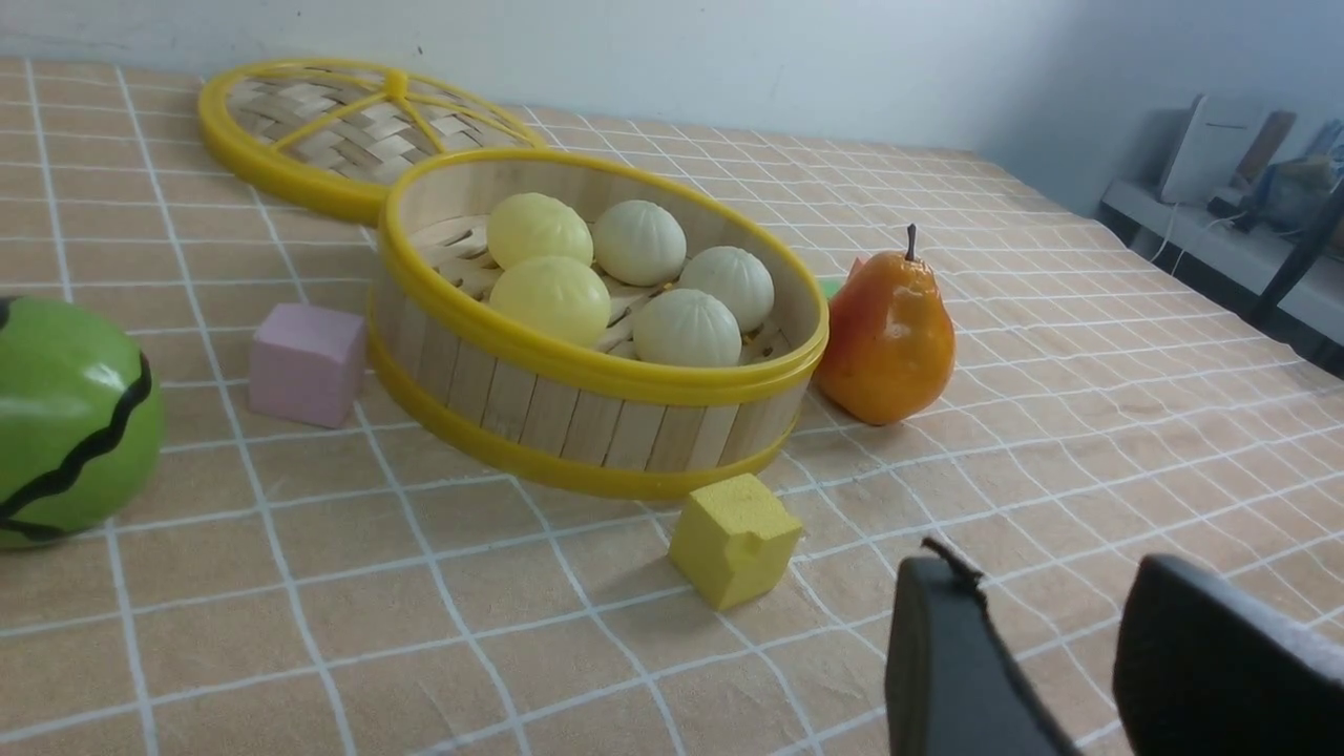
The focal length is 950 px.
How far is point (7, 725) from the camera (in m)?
0.25
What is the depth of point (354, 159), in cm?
55.3
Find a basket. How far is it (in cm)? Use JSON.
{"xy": [594, 421], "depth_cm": 38.4}
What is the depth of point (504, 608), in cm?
33.6
